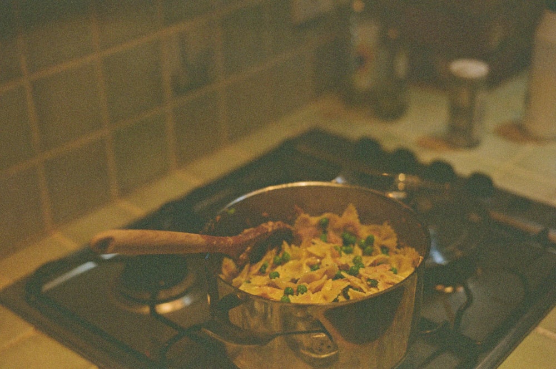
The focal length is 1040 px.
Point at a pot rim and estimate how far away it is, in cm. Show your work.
Position in the image: (340, 186)
Edges: (208, 254), (430, 246)
Apparent size = √((430 − 208)² + (254 − 246)²) = 222 px
Actual size ≈ 21.6 cm
Distance = focal length × actual size ÷ apparent size = 1040 × 21.6 ÷ 222 = 101.2 cm
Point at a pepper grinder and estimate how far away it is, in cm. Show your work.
Position in the image: (467, 101)
Edges: (463, 147), (469, 59)
Apparent size = √((469 − 463)² + (147 − 59)²) = 88 px
Actual size ≈ 11.8 cm
Distance = focal length × actual size ÷ apparent size = 1040 × 11.8 ÷ 88 = 139.5 cm
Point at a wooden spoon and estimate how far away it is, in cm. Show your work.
Position in the image: (188, 241)
Edges: (89, 245), (289, 236)
Apparent size = √((289 − 89)² + (245 − 236)²) = 200 px
Actual size ≈ 17.8 cm
Distance = focal length × actual size ÷ apparent size = 1040 × 17.8 ÷ 200 = 92.6 cm
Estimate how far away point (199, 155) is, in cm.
139.1
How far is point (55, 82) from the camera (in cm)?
115.6
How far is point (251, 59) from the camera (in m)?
1.418
